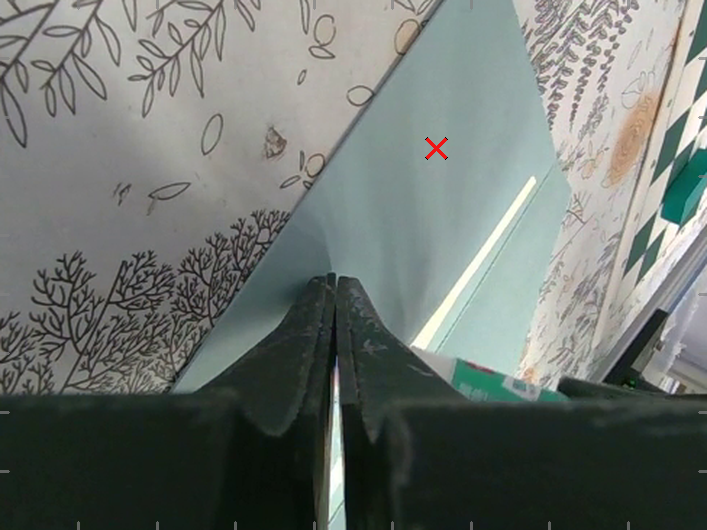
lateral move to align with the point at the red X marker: 3 centimetres to the right
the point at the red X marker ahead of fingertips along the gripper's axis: 4 centimetres
